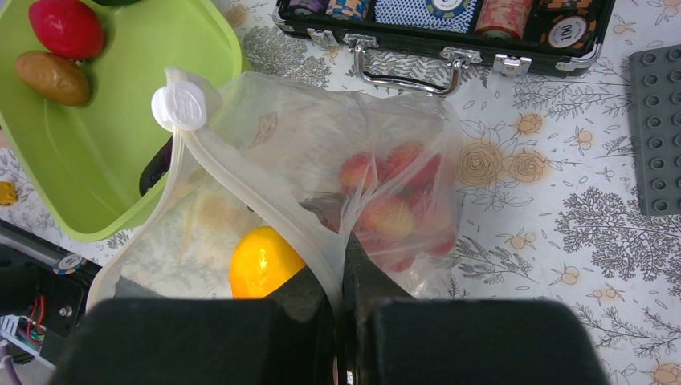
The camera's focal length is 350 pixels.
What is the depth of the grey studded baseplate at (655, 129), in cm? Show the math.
Real size ~ 12.5 cm
Opposite edges: (655, 49), (655, 215)
Size in pixels = 215 - 49 = 166 px
Depth = focal length * real size / size in pixels = 350 * 12.5 / 166 = 26.4 cm
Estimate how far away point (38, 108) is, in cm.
45.2
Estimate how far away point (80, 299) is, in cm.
43.3
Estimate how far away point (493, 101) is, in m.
0.318
